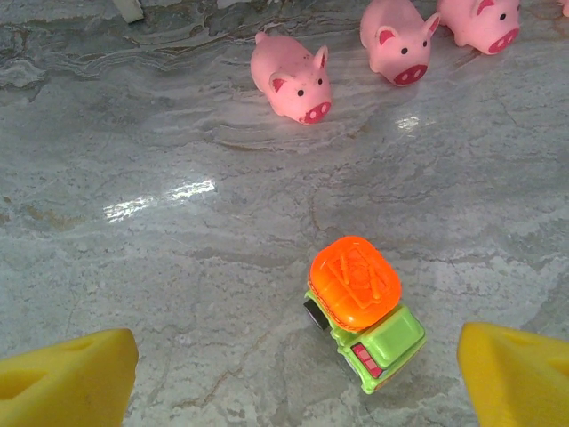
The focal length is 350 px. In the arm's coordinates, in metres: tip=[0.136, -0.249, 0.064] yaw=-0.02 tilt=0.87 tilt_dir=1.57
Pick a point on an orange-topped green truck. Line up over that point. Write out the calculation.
Orange-topped green truck: pixel (364, 320)
Where the gripper would land: (296, 353)
Error right in the image ≈ 0.022 m
Error up in the image ≈ 0.008 m
Image right, in the arm's axes = (cos(yaw), sin(yaw)) = (cos(-0.02), sin(-0.02)) = (1.000, -0.020)
Image up, in the arm's axes = (-sin(yaw), cos(yaw)) = (0.020, 1.000)
Move = error right × image right + error up × image up = 0.022 × (1.000, -0.020) + 0.008 × (0.020, 1.000) = (0.022, 0.008) m
New position = tip + move = (0.136, -0.249) + (0.022, 0.008) = (0.158, -0.241) m
Distance to move = √(0.022² + 0.008²) = 0.023 m
Lined up before the move (within 0.02 m)? 0.023 ≥ 0.02, so no
